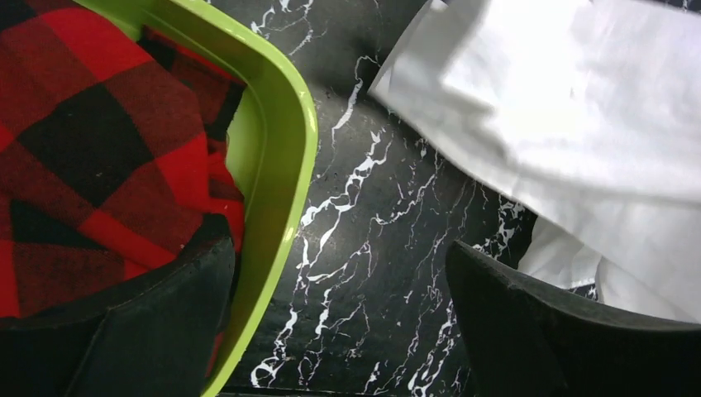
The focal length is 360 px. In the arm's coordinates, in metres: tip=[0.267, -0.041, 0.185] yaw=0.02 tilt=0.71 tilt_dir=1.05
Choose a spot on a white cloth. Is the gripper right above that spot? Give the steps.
White cloth: at (634, 231)
Where the gripper would land: (270, 181)
Error right in the image: about 0.316 m
Error up in the image: about -0.058 m
Image right, in the arm's axes = (cos(yaw), sin(yaw)) = (cos(0.02), sin(0.02)) = (1.000, 0.020)
Image up, in the arm's axes = (-sin(yaw), cos(yaw)) = (-0.020, 1.000)
Move = error right * image right + error up * image up = 0.316 * (1.000, 0.020) + (-0.058) * (-0.020, 1.000) = (0.317, -0.052) m
Goal = tip + move = (0.267, -0.041) + (0.317, -0.052) = (0.584, -0.093) m
Length of the move = sqrt(0.317^2 + (-0.052)^2) = 0.321 m
Lined up (within 0.02 m)? 0.321 >= 0.02, so no
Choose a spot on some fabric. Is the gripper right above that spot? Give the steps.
Fabric: at (117, 182)
Where the gripper would land: (270, 181)
Error right in the image: about -0.082 m
Error up in the image: about 0.026 m
Image right, in the arm's axes = (cos(yaw), sin(yaw)) = (cos(0.02), sin(0.02)) = (1.000, 0.020)
Image up, in the arm's axes = (-sin(yaw), cos(yaw)) = (-0.020, 1.000)
Move = error right * image right + error up * image up = -0.082 * (1.000, 0.020) + 0.026 * (-0.020, 1.000) = (-0.083, 0.024) m
Goal = tip + move = (0.267, -0.041) + (-0.083, 0.024) = (0.184, -0.017) m
Length of the move = sqrt((-0.083)^2 + 0.024^2) = 0.086 m
Lined up (within 0.02 m)? 0.086 >= 0.02, so no
